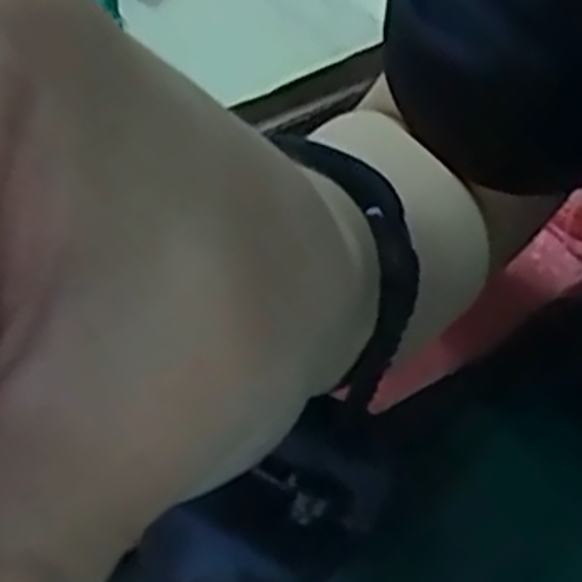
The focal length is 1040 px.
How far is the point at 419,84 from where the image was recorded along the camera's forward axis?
290 millimetres

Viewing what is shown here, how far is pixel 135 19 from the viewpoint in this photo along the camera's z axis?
14.35 inches

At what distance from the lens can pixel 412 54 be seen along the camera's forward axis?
0.970 feet

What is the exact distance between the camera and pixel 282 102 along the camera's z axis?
1.115ft

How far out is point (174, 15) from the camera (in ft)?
1.22

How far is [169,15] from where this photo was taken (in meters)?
0.37

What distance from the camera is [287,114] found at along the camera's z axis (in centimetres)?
34.3

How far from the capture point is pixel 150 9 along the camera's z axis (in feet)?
1.21

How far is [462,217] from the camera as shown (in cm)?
29.3

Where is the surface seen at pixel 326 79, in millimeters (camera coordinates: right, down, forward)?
(12, -71, 347)
